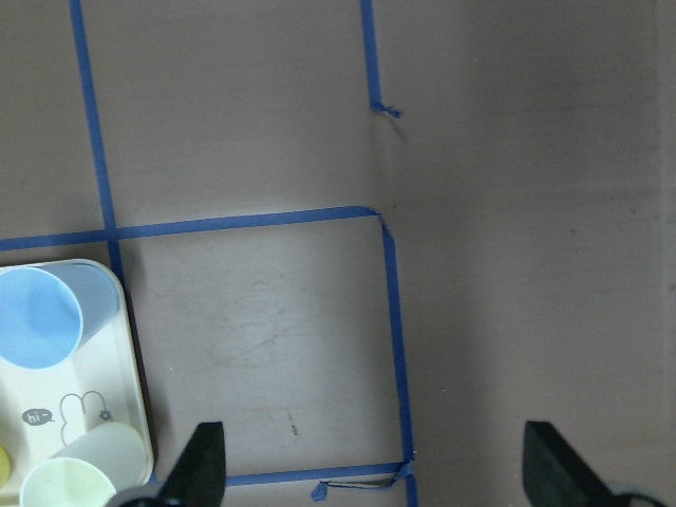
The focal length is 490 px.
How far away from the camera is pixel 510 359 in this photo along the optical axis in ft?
1.433

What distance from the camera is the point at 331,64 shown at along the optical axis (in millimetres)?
405

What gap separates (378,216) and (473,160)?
0.304ft

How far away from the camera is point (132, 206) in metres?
0.423

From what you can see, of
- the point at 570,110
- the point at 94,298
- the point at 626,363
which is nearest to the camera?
the point at 94,298

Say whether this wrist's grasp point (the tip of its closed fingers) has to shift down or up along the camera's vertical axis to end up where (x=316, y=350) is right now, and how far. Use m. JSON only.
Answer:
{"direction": "down", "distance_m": 0.027}

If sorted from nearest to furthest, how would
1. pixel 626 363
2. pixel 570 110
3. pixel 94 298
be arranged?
pixel 94 298 → pixel 570 110 → pixel 626 363

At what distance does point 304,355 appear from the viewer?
0.438m

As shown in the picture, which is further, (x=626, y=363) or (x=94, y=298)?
(x=626, y=363)

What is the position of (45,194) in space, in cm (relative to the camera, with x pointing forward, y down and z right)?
(42.2, -5.2, -25.4)

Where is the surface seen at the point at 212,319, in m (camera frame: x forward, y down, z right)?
(0.435, 0.057, -0.113)

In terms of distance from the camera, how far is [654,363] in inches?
17.17

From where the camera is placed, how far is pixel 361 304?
432 millimetres

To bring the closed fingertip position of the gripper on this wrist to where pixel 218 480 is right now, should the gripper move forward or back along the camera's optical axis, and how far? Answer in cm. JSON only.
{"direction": "back", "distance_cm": 2.3}

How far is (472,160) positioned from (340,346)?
198 mm

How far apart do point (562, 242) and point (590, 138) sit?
0.294 ft

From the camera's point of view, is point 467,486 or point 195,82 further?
point 467,486

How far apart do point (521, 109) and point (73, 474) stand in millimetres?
497

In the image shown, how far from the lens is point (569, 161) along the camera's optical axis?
0.413 meters

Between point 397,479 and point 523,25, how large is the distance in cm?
40.9

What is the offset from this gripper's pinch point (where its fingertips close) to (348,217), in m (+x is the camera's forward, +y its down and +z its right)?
(0.261, -0.091, -0.006)

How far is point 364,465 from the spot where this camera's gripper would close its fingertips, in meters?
0.321

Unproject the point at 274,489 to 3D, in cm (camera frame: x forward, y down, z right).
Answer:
(45.5, 21.8, -6.2)

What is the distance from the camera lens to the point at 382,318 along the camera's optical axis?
43.3 centimetres

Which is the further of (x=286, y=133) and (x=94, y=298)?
(x=286, y=133)

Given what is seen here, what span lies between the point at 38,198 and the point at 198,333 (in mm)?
180

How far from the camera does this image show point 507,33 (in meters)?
0.401
